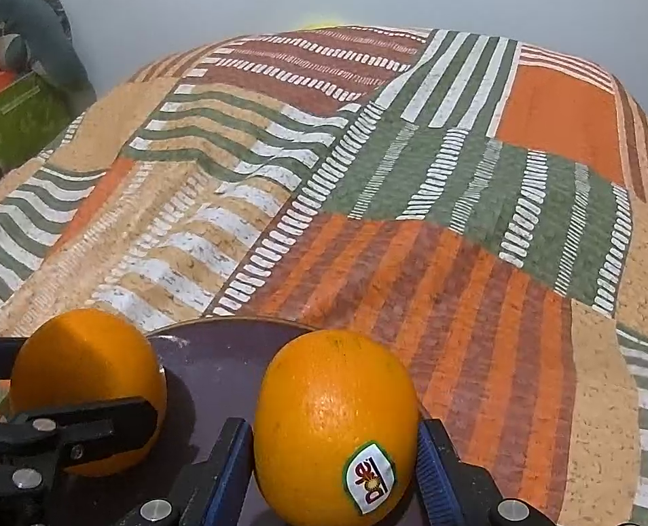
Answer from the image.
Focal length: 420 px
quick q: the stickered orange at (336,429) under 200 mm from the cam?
yes
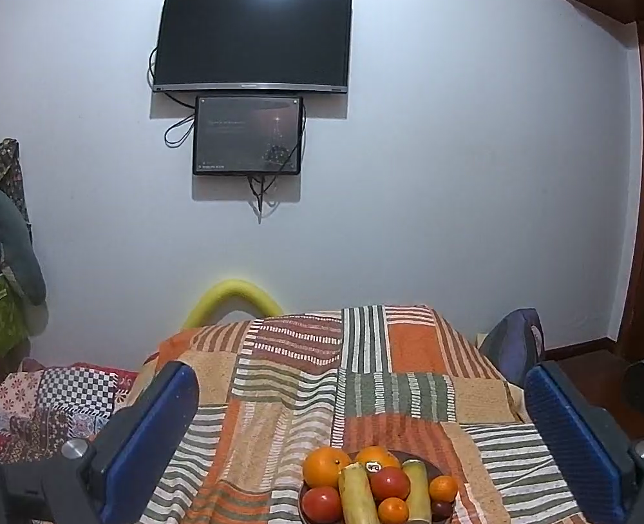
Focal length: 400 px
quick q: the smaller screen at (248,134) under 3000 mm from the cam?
yes
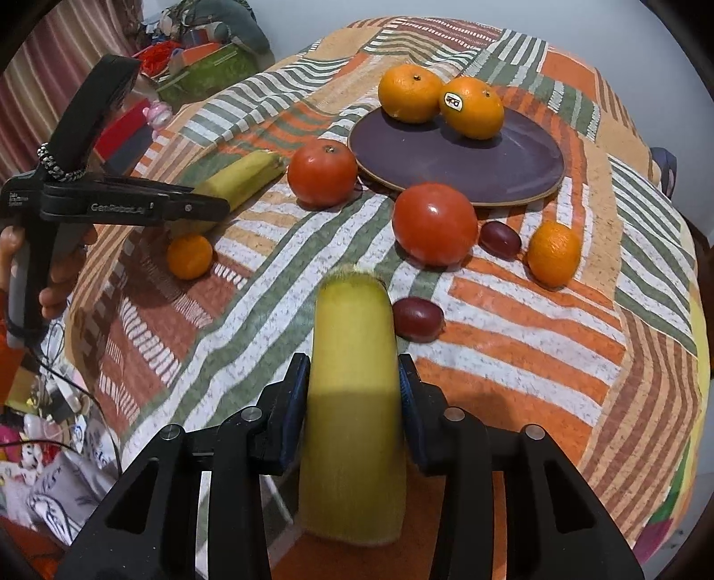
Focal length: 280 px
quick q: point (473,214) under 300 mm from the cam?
yes
